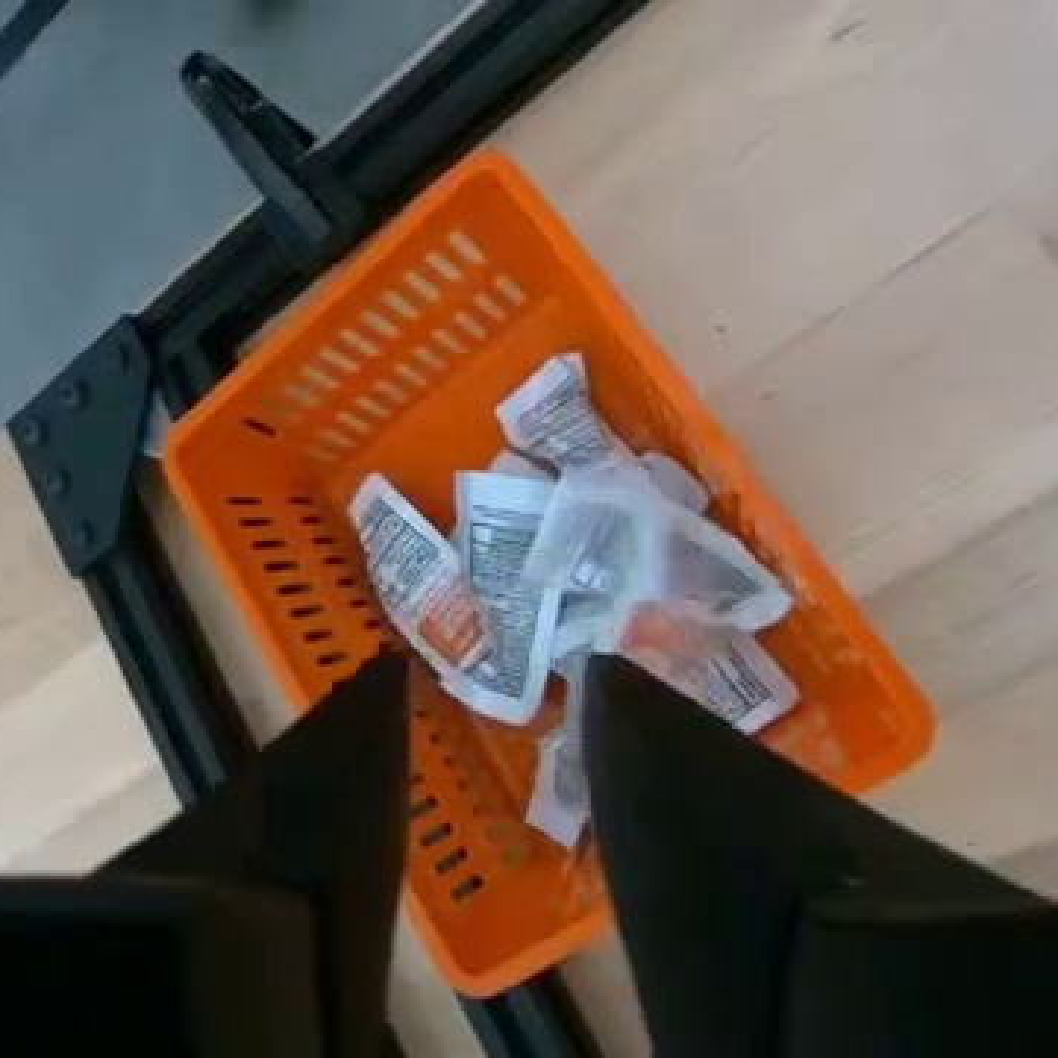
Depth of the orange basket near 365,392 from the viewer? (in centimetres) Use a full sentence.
The distance between the lens and the orange basket near 365,392 is 25.8 cm.
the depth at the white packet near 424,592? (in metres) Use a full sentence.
The distance from the camera to the white packet near 424,592 is 0.256 m.
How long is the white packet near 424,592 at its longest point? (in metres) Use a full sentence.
Based on the photo, the length of the white packet near 424,592 is estimated at 0.057 m.
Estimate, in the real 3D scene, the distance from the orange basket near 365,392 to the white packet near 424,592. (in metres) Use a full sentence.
The orange basket near 365,392 and the white packet near 424,592 are 0.056 m apart.
